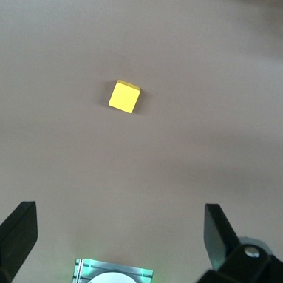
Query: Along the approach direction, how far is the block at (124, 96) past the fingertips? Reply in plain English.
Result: The along-axis distance from the fingertips to the block at (124, 96) works out to 41.2 cm.
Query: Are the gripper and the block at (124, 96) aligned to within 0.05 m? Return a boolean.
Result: true
